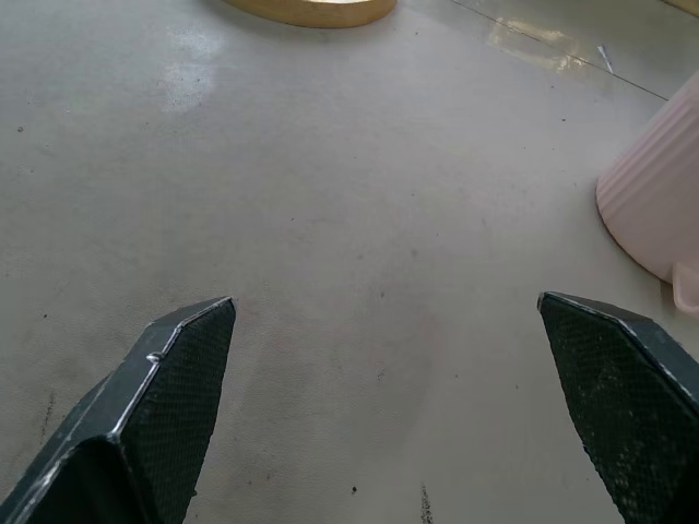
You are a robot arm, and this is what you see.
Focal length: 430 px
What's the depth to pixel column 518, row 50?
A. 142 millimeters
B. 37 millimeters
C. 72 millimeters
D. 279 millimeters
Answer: D
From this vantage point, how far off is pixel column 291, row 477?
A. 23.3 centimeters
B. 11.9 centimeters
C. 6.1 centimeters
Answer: B
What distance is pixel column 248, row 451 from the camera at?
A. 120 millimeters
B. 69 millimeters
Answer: A
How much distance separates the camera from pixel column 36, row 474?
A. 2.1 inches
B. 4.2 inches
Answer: A
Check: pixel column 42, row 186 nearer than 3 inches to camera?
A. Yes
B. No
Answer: B
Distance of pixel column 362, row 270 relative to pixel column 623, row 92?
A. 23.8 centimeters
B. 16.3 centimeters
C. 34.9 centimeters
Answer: A
